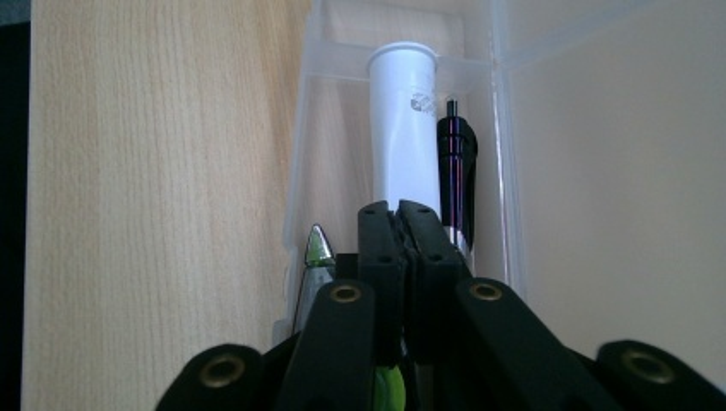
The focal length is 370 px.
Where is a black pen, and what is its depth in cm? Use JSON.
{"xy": [458, 144], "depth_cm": 13.2}
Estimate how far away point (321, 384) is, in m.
0.050
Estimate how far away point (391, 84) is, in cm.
13.1
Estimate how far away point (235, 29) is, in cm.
15.3
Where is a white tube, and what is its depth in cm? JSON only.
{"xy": [401, 64], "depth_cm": 13.1}
